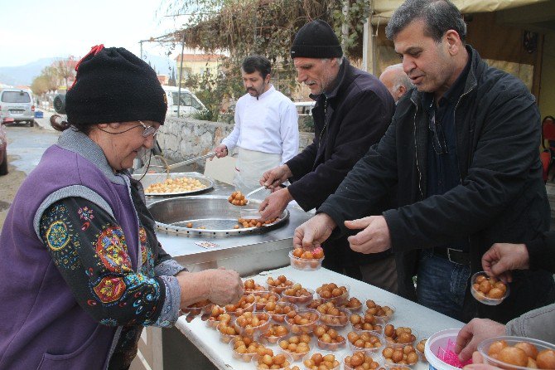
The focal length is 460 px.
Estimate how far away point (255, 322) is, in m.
1.74
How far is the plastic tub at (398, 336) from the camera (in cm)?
169.5
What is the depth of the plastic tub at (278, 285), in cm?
213.1
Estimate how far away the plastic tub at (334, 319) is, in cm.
181.2
